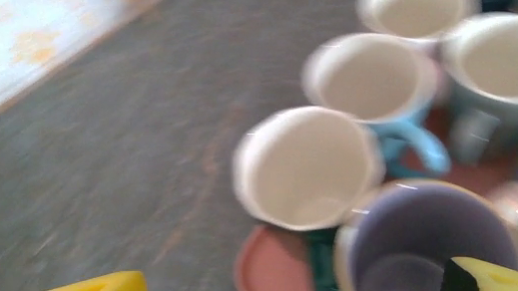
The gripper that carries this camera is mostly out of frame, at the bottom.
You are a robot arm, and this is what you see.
Taken left-right from the claw, the white mug located at (510, 64) is located 6 inches to the right.
Along the gripper's pointing direction, the white mug located at (510, 64) lies ahead of the fingertips by 8 inches.
Centering the tool tip on the blue mug located at (370, 78) calls for a sideways translation of 2 inches to the right.
Only counting the approach direction, the blue mug located at (370, 78) is forward of the fingertip plane by 9 inches.
